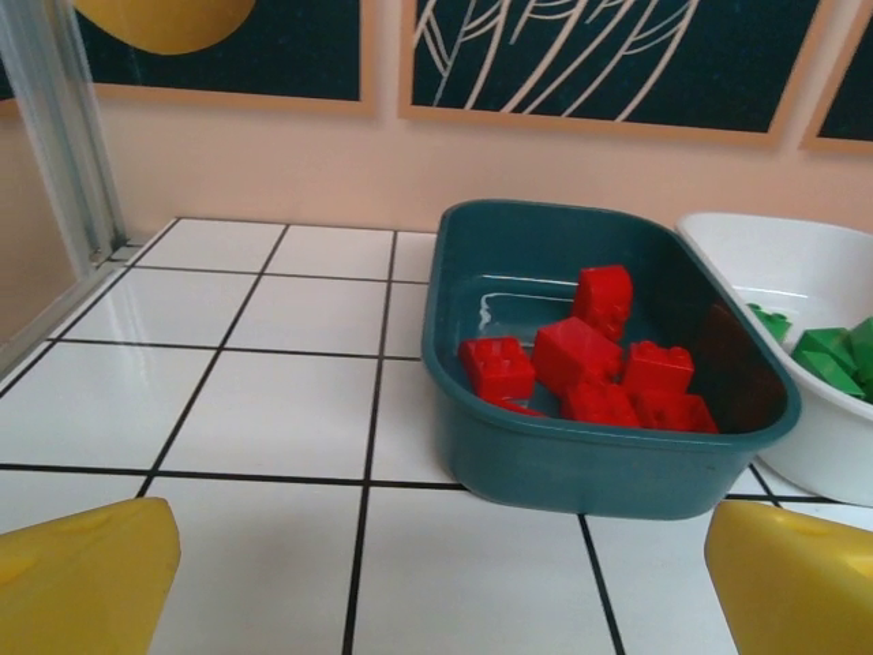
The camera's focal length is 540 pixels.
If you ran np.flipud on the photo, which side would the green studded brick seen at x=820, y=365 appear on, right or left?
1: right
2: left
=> 1: right
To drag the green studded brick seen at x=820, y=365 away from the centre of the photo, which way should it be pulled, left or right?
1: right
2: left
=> 1: right
